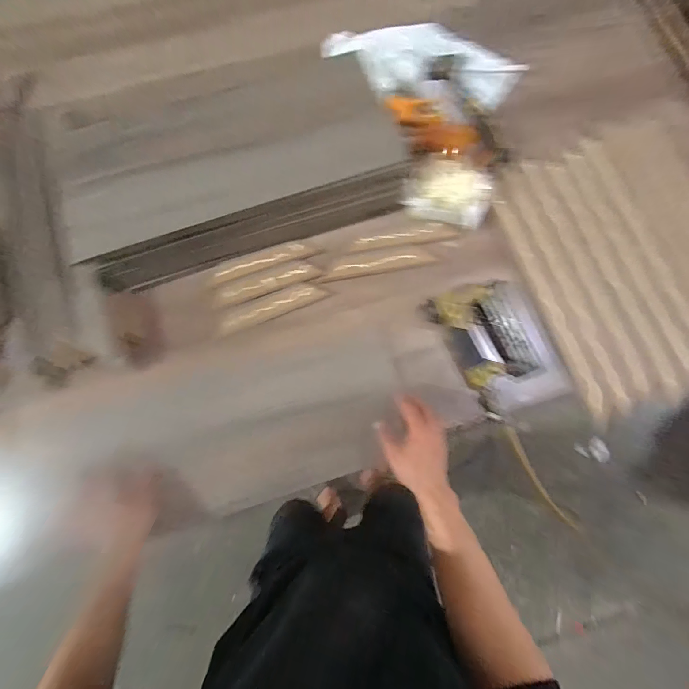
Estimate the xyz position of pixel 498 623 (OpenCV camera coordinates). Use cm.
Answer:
(16.2, 29.3, 33.2)

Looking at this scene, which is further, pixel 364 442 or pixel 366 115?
pixel 366 115

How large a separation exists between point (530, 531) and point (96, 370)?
1.570 metres

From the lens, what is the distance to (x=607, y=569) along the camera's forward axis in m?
1.163

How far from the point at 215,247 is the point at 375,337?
332 mm

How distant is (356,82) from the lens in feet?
1.812

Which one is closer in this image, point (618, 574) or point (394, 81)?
point (394, 81)

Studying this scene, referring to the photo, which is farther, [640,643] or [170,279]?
[640,643]

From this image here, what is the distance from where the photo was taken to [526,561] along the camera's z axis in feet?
4.145

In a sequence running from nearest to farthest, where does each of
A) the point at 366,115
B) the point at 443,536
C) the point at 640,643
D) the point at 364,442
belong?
the point at 443,536, the point at 364,442, the point at 366,115, the point at 640,643

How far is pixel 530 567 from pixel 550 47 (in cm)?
164.7

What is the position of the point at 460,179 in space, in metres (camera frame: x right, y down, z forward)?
(0.213, -0.302, 0.578)

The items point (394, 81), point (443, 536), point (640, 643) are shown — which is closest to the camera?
point (443, 536)

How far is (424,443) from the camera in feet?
1.630

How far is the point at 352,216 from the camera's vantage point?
590 millimetres

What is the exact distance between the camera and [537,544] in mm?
1267

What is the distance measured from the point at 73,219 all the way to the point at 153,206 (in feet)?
0.399

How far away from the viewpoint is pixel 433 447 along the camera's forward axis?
49.2cm

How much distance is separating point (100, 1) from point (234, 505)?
111.9cm

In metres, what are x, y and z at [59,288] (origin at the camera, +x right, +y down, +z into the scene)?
(-0.485, -0.095, 0.536)

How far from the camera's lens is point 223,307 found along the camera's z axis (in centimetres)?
56.9

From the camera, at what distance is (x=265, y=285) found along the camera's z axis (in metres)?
0.588

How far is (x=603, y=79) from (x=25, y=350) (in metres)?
1.219
